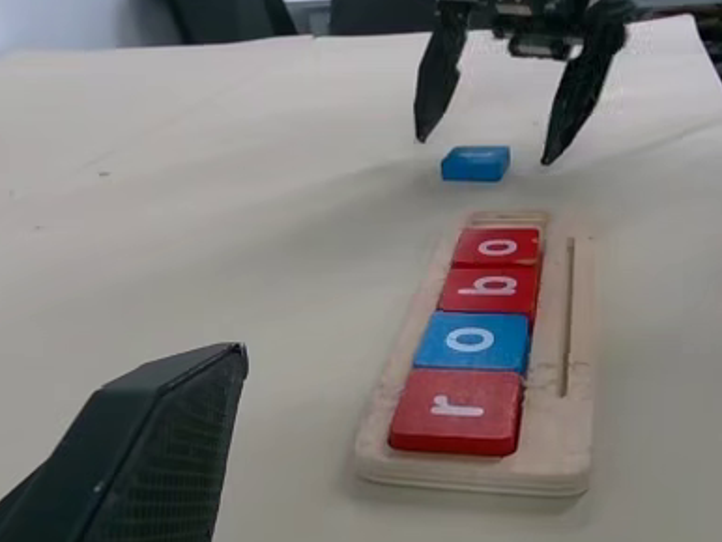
- the wooden tray at 481,438 range from camera: 7 inches
- point-to-point distance the wooden tray at 481,438–the surface at 623,161: 9 inches
- the surface at 597,57 or the surface at 122,419 farther away: the surface at 597,57
- the surface at 623,161 depth from viewpoint: 14 inches
- the surface at 483,430 vs the surface at 504,197 farther: the surface at 504,197
- straight-line distance the surface at 575,77 to the surface at 122,419: 13 inches
- depth reading for the surface at 605,71: 14 inches
